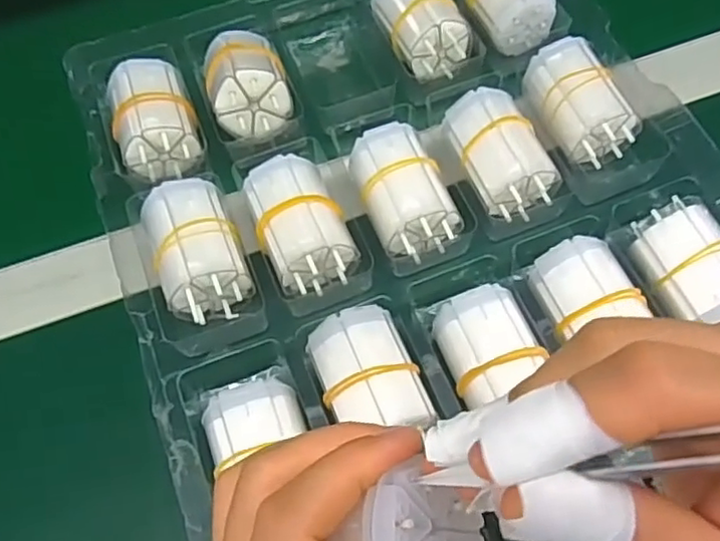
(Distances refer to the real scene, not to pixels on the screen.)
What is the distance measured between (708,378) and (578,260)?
0.164 meters

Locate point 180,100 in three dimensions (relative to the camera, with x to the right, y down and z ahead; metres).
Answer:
(-0.092, -0.088, 0.352)

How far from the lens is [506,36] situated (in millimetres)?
372

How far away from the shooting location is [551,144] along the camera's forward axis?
1.112ft

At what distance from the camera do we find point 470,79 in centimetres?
37.1

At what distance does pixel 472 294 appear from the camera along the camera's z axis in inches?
10.82

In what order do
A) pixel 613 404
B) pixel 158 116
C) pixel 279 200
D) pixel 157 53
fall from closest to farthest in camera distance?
pixel 613 404
pixel 279 200
pixel 158 116
pixel 157 53

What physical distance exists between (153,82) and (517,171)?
19.4 cm

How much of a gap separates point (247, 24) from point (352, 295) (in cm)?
18.1

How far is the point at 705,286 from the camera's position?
0.889 ft

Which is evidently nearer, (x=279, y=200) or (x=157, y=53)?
(x=279, y=200)

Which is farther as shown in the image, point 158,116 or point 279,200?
point 158,116

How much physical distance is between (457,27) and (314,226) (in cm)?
14.7

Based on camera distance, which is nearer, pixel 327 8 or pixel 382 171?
pixel 382 171

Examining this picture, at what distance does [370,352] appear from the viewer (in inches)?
10.46

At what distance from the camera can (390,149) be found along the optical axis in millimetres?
310

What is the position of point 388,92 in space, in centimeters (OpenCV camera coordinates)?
(1.7, -9.8, 36.6)

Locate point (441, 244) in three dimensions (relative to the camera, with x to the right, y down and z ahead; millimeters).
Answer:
(40, -12, 312)

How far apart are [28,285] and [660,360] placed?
32.0 cm

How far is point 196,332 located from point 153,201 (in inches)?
2.53

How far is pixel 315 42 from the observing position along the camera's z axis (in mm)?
409

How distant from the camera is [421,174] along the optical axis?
0.305 meters

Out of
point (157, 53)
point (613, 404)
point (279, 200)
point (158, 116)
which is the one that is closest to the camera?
point (613, 404)
